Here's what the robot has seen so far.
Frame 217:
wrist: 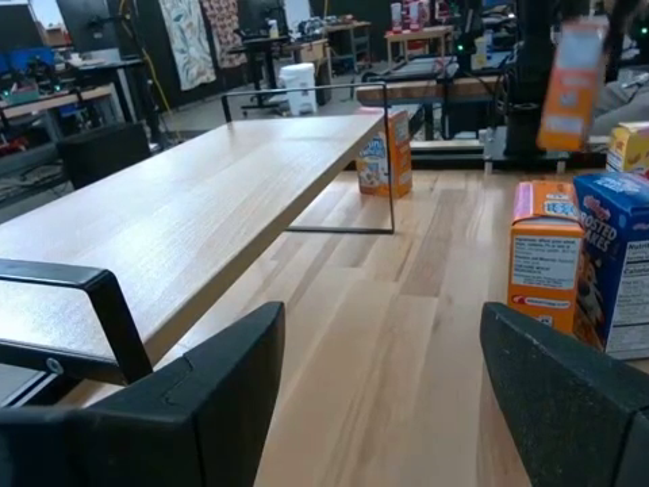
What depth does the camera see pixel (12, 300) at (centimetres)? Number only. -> 20.7
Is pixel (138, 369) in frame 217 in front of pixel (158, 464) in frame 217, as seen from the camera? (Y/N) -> N
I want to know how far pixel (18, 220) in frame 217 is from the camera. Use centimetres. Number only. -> 30.9
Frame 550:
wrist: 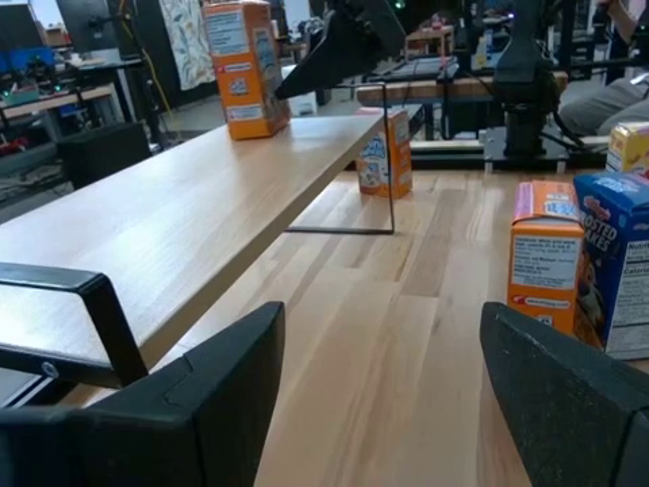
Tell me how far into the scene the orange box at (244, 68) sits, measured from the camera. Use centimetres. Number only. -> 41.0
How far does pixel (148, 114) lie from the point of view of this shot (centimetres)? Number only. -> 396.4
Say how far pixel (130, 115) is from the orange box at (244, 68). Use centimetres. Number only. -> 384.5
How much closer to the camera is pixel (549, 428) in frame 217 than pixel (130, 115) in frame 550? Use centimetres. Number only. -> 372.5
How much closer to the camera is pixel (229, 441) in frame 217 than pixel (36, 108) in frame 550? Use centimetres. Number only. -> 300.5
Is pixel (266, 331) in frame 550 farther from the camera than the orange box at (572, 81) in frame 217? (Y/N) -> N
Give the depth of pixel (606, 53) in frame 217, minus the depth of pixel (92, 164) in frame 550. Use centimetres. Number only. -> -266.2
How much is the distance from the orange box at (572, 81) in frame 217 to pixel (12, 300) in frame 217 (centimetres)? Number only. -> 50.0
